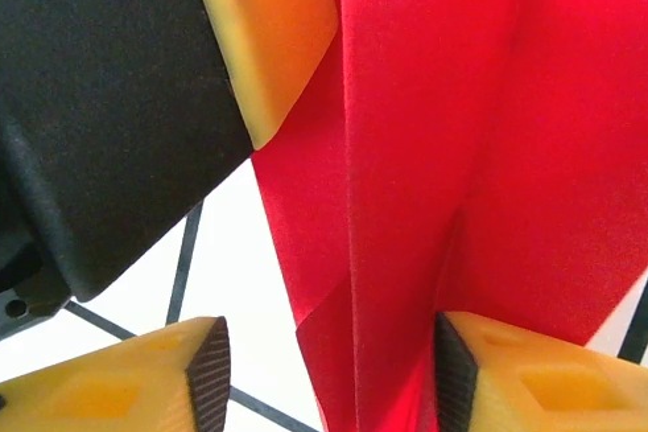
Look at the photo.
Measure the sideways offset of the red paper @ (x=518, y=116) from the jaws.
Probably 3.5 cm to the right.
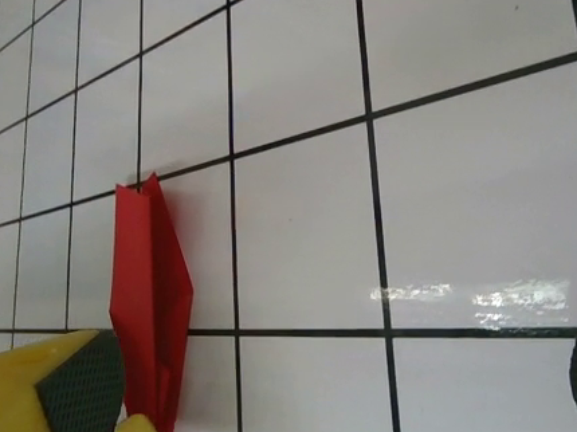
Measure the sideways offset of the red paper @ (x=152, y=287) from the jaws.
Probably 11.8 cm to the left.
